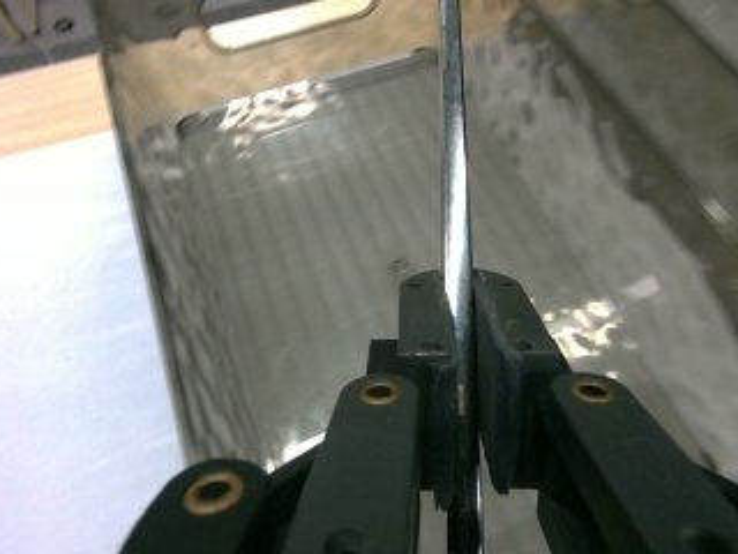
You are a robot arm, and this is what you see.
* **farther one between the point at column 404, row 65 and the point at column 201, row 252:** the point at column 404, row 65
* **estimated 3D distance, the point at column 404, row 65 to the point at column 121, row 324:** 0.194 metres
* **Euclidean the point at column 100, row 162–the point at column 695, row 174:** 0.275 metres
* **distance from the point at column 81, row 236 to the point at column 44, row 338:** 0.049 metres
